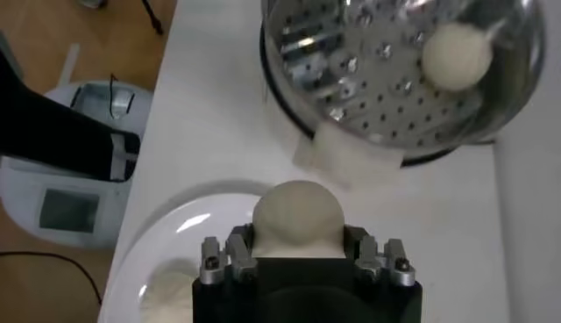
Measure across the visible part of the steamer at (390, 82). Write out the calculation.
Real size ≈ 26.6 cm
Endpoints: (268, 82), (537, 82)
Size in the image = 537 - 268 = 269 px
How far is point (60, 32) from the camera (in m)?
1.338
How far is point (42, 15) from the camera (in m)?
1.355
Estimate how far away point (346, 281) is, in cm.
15.0
